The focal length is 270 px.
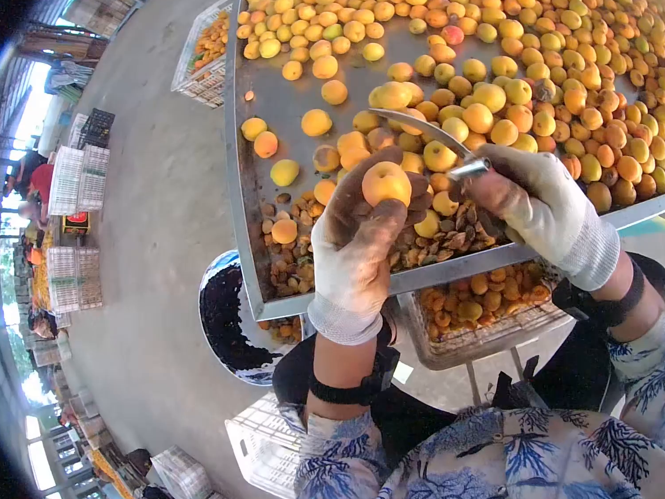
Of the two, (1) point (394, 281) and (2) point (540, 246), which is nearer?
(2) point (540, 246)

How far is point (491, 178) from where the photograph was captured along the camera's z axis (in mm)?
152

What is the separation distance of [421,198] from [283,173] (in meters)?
0.25

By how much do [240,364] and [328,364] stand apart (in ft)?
1.54

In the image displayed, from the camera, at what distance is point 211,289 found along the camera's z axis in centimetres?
62.2

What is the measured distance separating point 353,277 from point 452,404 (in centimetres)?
78.8

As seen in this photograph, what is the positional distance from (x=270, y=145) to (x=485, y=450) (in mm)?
537

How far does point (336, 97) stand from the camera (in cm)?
38.7

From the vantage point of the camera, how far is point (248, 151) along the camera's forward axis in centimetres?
45.4

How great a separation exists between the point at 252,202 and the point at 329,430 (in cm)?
35.4

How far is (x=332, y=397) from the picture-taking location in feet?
0.80

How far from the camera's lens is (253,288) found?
0.41m

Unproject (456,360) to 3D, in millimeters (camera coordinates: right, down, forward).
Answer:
(237, 221, 461)

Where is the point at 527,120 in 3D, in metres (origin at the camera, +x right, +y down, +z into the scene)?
(0.248, -0.173, 0.256)

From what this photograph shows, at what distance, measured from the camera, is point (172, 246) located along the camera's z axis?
1146 millimetres

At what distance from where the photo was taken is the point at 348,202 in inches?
8.20

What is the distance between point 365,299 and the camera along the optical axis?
0.20 metres

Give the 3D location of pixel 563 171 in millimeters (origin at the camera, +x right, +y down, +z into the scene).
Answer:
(154, -54, 128)

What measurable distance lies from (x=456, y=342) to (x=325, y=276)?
47.2 centimetres
